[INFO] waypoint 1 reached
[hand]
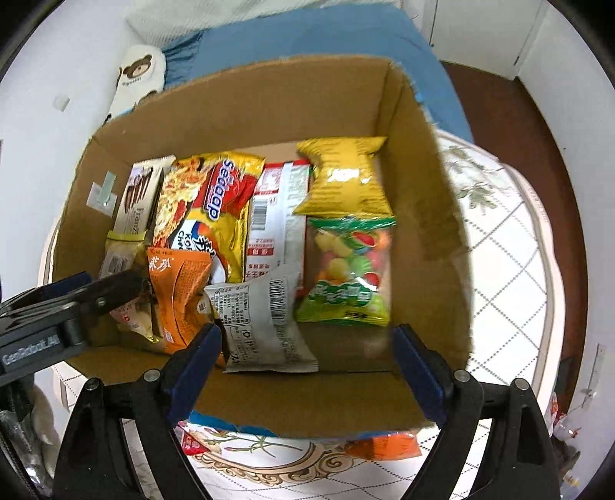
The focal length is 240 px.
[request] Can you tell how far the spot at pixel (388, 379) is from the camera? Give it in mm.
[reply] 166
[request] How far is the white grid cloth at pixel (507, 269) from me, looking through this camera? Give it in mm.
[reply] 183
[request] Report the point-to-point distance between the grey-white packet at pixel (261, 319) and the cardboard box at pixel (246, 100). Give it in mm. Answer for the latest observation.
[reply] 190
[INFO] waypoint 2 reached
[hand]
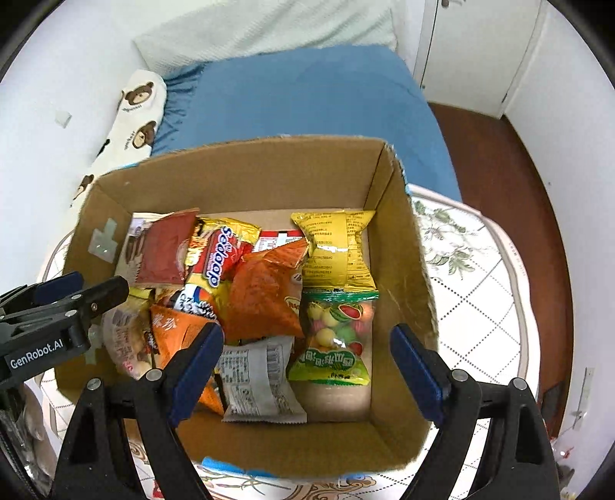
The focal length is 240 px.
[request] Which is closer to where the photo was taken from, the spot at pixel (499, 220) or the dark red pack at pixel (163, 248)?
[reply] dark red pack at pixel (163, 248)
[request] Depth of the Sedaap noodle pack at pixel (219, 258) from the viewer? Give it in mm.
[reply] 227
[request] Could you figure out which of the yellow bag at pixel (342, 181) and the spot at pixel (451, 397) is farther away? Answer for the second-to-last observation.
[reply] yellow bag at pixel (342, 181)
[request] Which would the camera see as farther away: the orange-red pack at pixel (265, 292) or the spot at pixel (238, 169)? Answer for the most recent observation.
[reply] spot at pixel (238, 169)
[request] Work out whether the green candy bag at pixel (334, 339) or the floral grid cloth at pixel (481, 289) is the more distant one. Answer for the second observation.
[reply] floral grid cloth
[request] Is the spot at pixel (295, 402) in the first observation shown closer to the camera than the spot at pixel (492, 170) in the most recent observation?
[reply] Yes
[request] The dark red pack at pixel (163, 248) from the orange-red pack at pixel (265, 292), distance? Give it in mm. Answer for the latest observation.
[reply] 128
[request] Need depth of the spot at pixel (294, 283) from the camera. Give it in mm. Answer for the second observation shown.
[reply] 205
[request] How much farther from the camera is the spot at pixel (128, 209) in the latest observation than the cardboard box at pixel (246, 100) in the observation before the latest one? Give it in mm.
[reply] 77
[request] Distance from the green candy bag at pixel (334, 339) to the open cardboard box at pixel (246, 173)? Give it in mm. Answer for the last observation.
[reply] 175
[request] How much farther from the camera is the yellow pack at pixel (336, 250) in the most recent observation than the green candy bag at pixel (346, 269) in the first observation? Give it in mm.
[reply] 29
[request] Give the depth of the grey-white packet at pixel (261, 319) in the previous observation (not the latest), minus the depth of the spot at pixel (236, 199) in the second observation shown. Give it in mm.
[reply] -86
